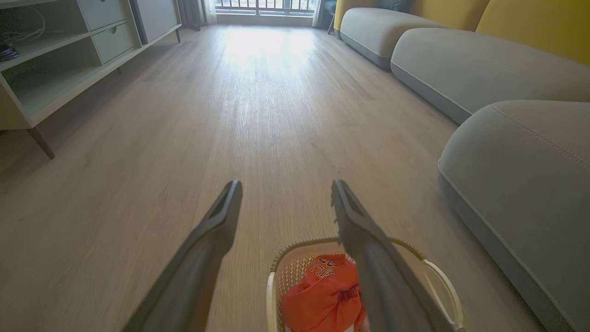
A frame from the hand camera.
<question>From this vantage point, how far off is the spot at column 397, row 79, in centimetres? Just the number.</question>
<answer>165.1</answer>
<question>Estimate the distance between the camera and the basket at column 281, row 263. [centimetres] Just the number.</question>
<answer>42.3</answer>
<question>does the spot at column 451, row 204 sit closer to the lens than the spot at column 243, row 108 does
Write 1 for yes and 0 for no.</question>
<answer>1</answer>
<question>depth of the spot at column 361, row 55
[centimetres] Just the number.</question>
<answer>215.2</answer>
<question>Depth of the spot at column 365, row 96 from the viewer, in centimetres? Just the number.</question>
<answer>139.0</answer>
